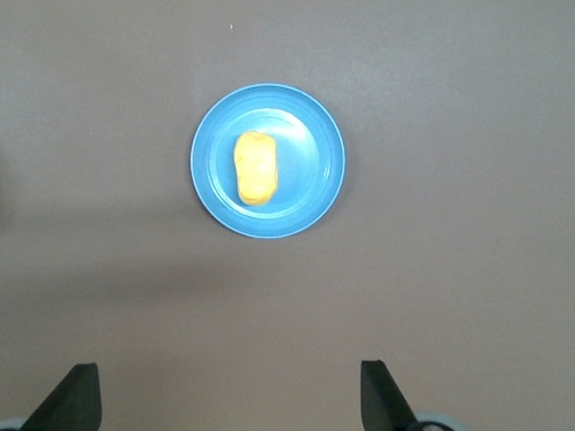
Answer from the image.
What is the forward (approach-axis) distance from the jaw tips to the yellow potato?
38.8 cm
Please check if the fingers are aligned to the yellow potato within 3.6 cm. (yes/no)
No
